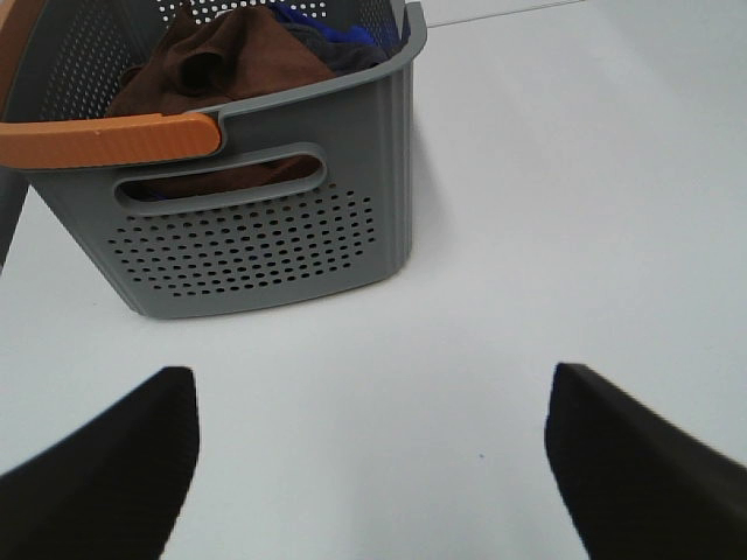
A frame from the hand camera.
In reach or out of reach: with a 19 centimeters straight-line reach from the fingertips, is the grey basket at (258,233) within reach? nope
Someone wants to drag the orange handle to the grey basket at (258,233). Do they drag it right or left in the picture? right
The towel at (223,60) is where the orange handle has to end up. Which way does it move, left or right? right
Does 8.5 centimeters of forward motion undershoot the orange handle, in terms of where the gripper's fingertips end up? yep
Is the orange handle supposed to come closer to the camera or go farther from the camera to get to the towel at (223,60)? farther
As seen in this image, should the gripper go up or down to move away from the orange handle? down
